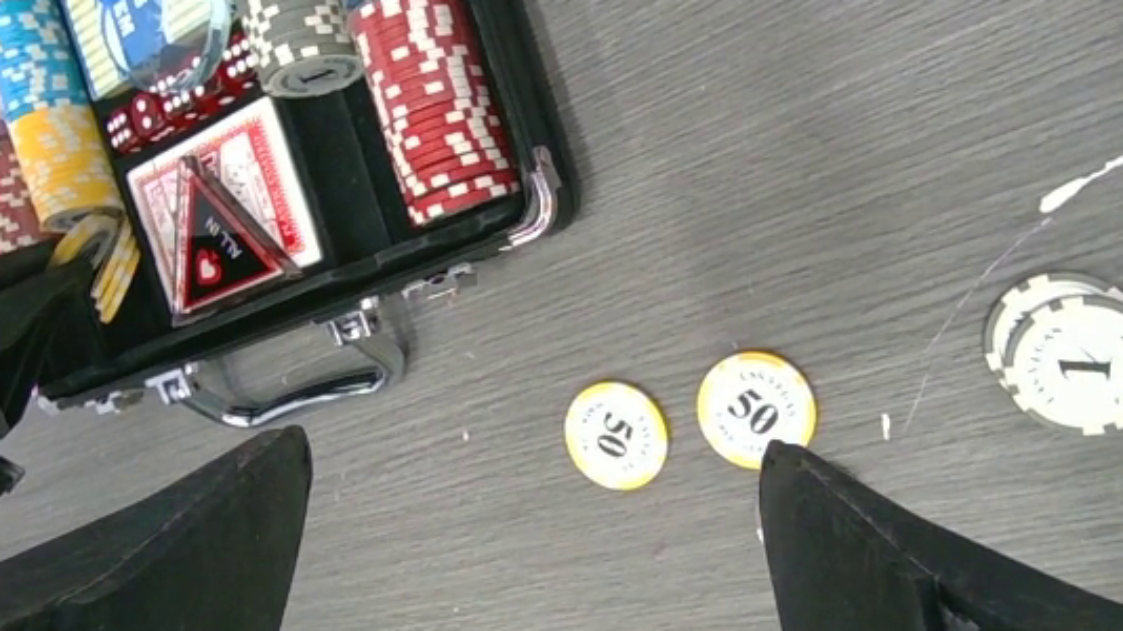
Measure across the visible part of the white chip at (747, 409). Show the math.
Actual span ~ 3.9 cm
Edges: (703, 432), (807, 380)
Apparent span = sqrt((807 - 703)**2 + (432 - 380)**2) = 116 px
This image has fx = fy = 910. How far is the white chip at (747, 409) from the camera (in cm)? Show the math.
Depth = focal length * actual span / apparent span = 910 * 3.9 / 116 = 30.6 cm
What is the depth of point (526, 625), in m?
0.368
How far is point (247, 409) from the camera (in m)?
0.409
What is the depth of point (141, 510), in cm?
10.8
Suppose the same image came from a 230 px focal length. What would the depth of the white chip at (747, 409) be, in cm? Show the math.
Depth = focal length * actual span / apparent span = 230 * 3.9 / 116 = 7.7 cm
